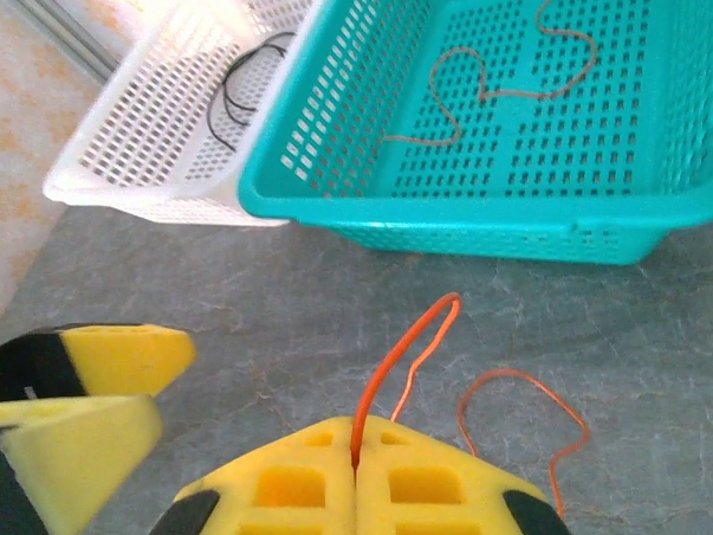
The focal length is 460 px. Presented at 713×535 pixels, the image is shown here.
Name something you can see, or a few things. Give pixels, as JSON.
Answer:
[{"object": "orange cable", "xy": [391, 360]}]

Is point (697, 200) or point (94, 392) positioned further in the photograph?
point (94, 392)

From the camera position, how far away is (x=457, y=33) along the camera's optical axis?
427mm

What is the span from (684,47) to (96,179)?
0.50 meters

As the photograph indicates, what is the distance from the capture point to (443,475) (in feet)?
0.23

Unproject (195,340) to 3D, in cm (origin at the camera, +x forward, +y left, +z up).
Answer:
(39.8, 13.8, -6.2)

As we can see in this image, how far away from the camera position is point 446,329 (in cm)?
27.9

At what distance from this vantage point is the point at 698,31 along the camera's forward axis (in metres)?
0.25

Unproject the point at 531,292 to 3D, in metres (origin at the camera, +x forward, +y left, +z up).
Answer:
(0.283, -0.108, -0.016)

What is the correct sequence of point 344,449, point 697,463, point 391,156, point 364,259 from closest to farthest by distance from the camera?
point 344,449, point 697,463, point 364,259, point 391,156

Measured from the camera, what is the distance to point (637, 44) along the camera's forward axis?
0.33 meters

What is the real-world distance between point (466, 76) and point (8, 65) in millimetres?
645

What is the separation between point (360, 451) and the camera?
0.247 ft

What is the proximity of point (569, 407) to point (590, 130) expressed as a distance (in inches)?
7.39

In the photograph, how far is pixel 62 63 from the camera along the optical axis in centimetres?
70.4

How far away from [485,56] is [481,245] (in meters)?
0.21

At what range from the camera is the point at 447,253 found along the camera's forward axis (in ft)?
1.06
